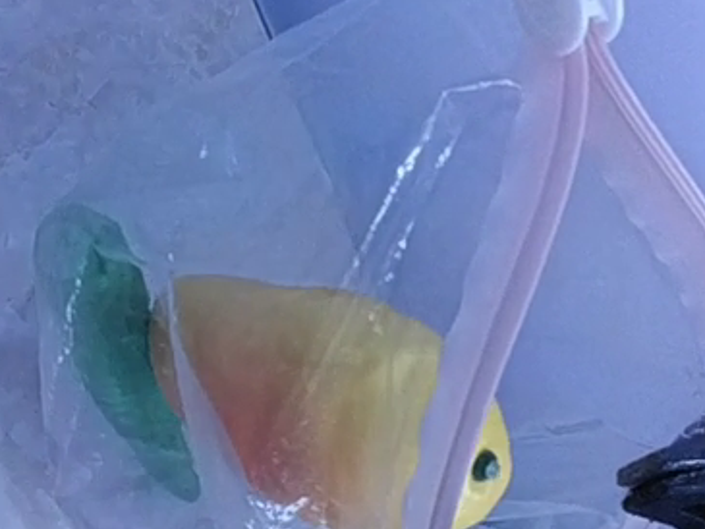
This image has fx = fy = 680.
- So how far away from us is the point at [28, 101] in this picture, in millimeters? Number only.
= 347
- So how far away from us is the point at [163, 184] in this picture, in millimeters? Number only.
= 405
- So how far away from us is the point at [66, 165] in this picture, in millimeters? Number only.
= 358
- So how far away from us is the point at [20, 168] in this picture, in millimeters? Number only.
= 334
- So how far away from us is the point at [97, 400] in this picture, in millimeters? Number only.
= 330
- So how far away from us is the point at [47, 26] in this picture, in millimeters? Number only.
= 370
